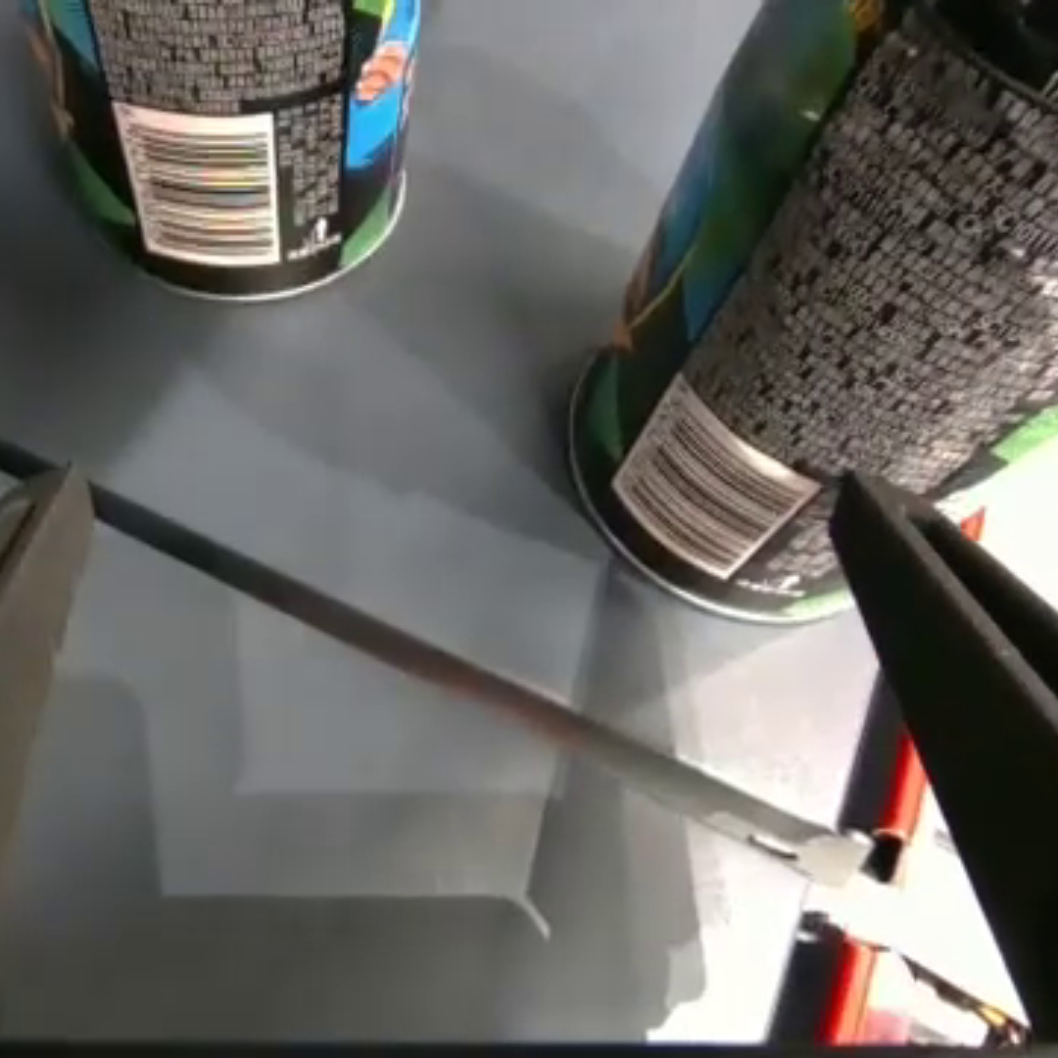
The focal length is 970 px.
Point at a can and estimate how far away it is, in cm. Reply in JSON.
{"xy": [230, 101], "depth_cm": 14.7}
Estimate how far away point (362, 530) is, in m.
0.174
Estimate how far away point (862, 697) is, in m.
0.165
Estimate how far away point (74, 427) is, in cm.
18.0
